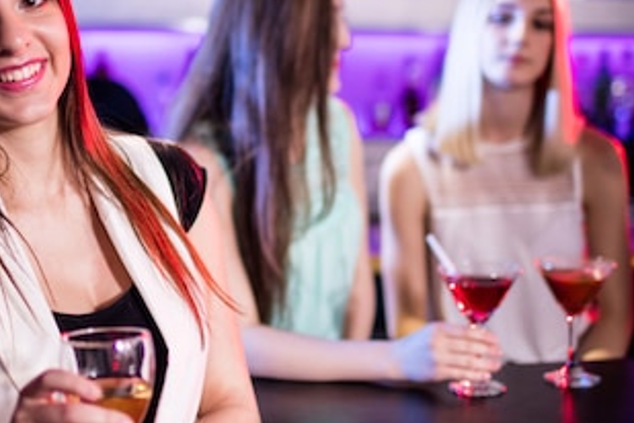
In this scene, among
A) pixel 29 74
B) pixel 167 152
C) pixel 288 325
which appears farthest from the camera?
pixel 288 325

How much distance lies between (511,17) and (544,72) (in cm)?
17

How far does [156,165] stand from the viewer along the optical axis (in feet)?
5.89

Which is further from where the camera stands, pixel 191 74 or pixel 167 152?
pixel 191 74

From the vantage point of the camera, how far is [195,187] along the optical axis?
182 centimetres

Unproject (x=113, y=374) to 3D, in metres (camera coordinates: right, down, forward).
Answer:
(-0.23, 0.18, 1.20)

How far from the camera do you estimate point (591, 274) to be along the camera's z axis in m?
2.08

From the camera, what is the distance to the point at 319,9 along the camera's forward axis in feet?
8.33

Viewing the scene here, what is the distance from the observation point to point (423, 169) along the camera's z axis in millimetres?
2885

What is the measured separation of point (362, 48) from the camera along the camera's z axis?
15.3 feet

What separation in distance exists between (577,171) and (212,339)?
1502 millimetres

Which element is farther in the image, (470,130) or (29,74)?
(470,130)

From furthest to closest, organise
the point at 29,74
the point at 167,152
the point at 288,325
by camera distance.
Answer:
1. the point at 288,325
2. the point at 167,152
3. the point at 29,74

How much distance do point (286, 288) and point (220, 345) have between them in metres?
0.80

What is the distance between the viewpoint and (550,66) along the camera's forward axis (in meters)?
2.94

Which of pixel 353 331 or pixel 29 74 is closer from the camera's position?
pixel 29 74

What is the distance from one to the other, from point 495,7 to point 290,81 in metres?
0.71

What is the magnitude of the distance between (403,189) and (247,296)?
2.08ft

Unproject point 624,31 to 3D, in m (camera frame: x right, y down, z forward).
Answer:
(1.25, -0.74, 4.63)

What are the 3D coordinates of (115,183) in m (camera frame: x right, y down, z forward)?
(-0.32, -0.04, 1.72)

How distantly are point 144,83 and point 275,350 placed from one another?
2.67 meters

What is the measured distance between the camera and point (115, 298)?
5.34 feet

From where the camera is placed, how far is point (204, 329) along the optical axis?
5.46 ft
